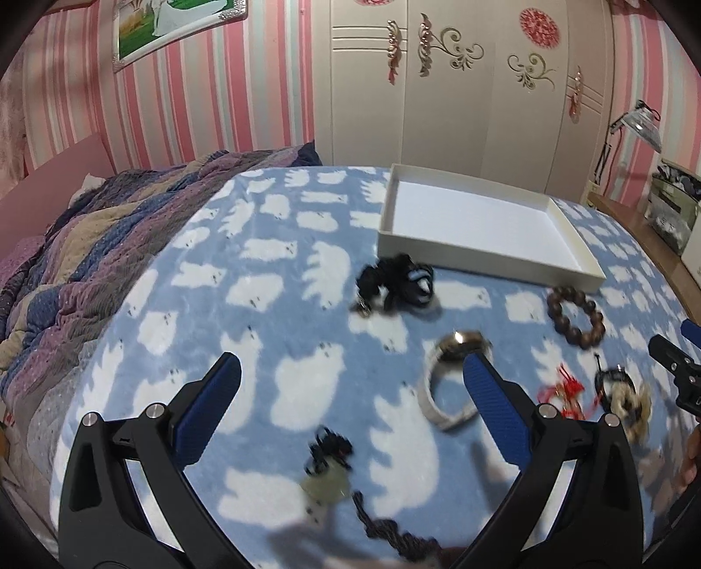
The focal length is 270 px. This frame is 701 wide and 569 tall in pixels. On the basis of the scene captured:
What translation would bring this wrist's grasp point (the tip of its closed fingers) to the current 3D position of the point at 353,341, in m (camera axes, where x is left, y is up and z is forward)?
(-0.003, -0.019, 0.097)

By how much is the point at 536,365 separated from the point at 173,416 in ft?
0.890

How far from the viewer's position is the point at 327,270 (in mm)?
292

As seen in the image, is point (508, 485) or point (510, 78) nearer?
point (508, 485)

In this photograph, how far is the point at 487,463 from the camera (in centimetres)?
14.4

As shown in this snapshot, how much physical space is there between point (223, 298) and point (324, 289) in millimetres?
107

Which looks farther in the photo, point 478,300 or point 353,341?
point 478,300

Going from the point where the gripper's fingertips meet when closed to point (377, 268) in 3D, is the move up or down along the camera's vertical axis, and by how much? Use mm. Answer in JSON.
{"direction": "up", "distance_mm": 44}

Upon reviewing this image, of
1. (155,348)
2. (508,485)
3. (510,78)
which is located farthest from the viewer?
(510,78)

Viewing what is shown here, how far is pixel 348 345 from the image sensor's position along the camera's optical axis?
8.85 inches

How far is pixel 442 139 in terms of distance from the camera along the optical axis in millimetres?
1052

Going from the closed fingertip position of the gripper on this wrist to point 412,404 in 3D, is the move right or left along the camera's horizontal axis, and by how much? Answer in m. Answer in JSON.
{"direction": "right", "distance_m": 0.047}

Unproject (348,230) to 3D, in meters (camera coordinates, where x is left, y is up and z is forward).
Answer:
(0.002, 0.063, 0.350)

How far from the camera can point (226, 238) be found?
340mm

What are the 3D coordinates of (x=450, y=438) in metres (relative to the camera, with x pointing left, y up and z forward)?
(-0.073, -0.116, 0.163)

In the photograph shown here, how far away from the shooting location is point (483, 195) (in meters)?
0.451

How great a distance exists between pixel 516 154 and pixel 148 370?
146.8 centimetres

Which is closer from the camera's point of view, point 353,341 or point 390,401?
point 390,401

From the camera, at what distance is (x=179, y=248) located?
1.057ft

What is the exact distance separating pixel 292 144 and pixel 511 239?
1706mm

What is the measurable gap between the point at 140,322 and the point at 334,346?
0.705ft

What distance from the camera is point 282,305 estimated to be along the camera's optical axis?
0.255m

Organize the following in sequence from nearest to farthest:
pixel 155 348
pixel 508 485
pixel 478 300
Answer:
pixel 508 485, pixel 155 348, pixel 478 300

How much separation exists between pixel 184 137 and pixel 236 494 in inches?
89.99

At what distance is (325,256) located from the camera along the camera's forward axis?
1.020 ft

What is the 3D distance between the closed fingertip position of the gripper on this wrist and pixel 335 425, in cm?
8.2

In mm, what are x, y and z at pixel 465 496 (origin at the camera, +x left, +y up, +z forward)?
(-79, -149, 127)
